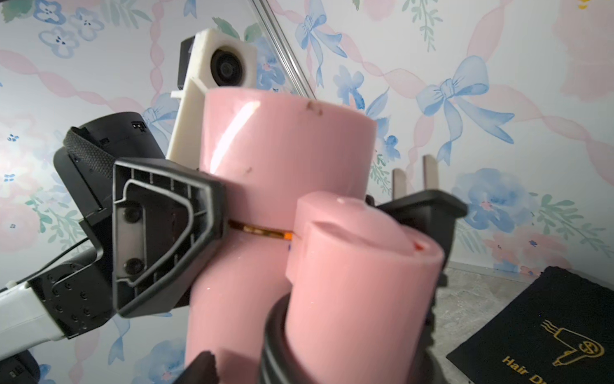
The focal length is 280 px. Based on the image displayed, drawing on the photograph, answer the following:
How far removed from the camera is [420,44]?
0.511 meters

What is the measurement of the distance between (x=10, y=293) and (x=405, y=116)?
2.094ft

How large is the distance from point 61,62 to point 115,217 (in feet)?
2.348

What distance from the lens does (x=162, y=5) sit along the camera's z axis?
715mm

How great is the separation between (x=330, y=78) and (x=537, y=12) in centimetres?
47.1

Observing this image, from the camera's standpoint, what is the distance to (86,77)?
25.26 inches

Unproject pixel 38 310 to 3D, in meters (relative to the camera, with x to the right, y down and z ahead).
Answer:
(-0.224, 0.093, 0.232)

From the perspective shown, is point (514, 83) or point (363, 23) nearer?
point (514, 83)

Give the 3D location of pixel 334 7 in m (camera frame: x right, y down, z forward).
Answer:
(0.062, -0.386, 0.647)

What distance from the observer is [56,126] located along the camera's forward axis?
61.7 centimetres

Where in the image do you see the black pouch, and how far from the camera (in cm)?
(577, 358), 37.3 cm

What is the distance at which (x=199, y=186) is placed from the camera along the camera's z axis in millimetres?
96

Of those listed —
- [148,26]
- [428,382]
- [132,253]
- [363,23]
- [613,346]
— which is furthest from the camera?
[148,26]

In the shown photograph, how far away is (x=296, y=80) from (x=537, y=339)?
0.798m

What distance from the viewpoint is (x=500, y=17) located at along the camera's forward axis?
39.1 centimetres

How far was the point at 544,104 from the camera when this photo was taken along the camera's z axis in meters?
0.385

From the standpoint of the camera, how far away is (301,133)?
0.090 metres

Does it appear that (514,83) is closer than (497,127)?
Yes
